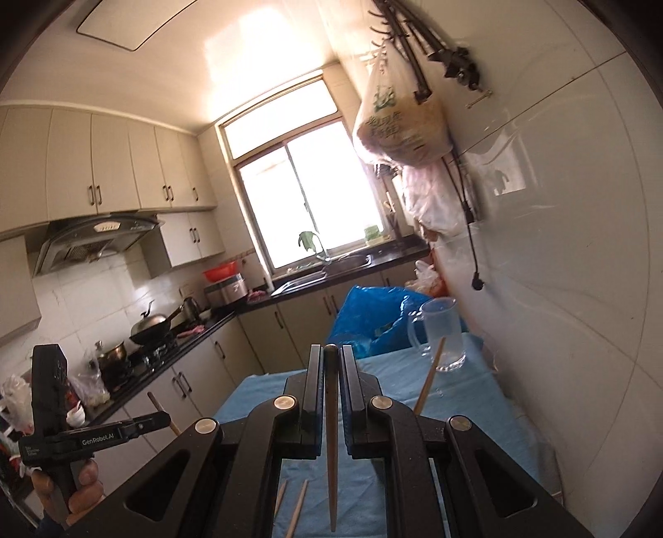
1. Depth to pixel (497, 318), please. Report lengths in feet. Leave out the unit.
1.9
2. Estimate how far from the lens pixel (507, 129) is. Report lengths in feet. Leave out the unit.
0.8
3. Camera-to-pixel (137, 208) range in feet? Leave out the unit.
4.0
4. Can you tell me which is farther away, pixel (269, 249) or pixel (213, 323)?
pixel (269, 249)
